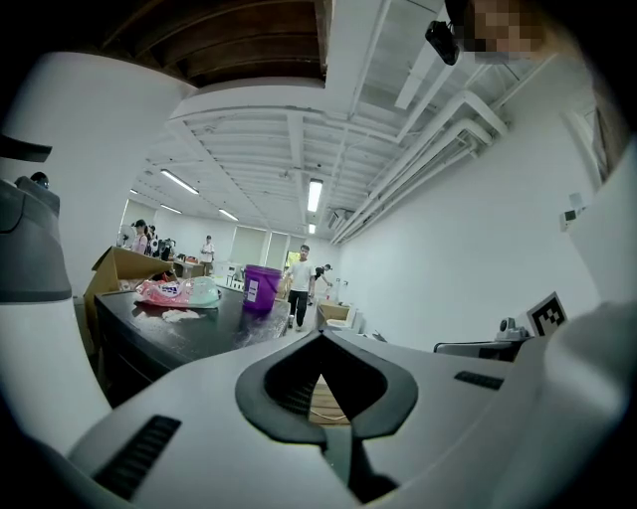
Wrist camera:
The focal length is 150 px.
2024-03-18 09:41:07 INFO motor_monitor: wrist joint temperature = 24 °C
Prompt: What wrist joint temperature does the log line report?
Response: The log line reports a wrist joint temperature of 24 °C.

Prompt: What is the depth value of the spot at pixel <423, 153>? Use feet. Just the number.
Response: 3.5

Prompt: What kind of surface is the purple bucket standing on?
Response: It is standing on a dark, somewhat shiny tabletop.

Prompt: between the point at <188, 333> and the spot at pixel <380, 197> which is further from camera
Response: spot at pixel <380, 197>

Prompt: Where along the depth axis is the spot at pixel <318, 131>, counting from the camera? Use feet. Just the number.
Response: 4.8

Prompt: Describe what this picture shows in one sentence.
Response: A wide-angle view past a pale gripper shows a white-walled room with a dark table holding a purple bucket and a plastic package, an open cardboard box beside it, and several people further back.

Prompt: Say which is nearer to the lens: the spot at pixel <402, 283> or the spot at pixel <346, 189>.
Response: spot at pixel <402, 283>

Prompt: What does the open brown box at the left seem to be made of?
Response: Cardboard

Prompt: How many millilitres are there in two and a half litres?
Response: There are 2,500 millilitres in two and a half litres.

